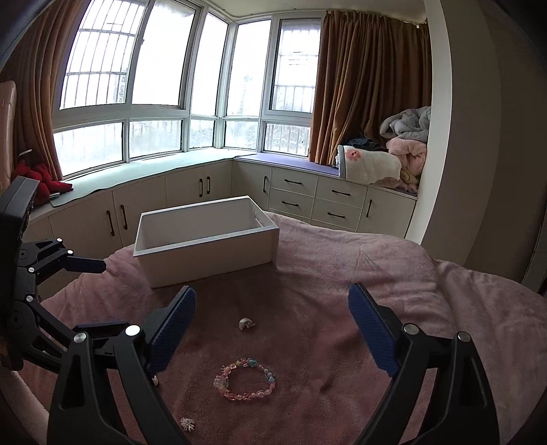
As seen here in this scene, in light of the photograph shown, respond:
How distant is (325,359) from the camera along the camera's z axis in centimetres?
26.8

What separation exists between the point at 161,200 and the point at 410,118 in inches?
73.71

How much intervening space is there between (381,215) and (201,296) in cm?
134.3

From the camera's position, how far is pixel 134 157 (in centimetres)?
138.9

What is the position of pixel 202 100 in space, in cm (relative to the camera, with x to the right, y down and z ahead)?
(-76.4, -137.7, 188.0)

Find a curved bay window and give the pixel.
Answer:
(164, 86)

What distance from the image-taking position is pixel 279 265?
0.472 metres

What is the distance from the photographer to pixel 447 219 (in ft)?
2.855

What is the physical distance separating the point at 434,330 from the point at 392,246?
0.891ft

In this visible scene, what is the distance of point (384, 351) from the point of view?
2.70 inches

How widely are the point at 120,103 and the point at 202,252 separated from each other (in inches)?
60.67

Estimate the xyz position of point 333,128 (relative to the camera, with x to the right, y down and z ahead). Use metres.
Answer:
(0.513, -0.853, 1.614)

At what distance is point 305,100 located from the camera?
1.819m

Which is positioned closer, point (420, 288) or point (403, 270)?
point (420, 288)

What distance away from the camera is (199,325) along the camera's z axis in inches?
12.25

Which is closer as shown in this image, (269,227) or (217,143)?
(269,227)

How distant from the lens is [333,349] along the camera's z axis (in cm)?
28.0

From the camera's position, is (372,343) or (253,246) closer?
(372,343)
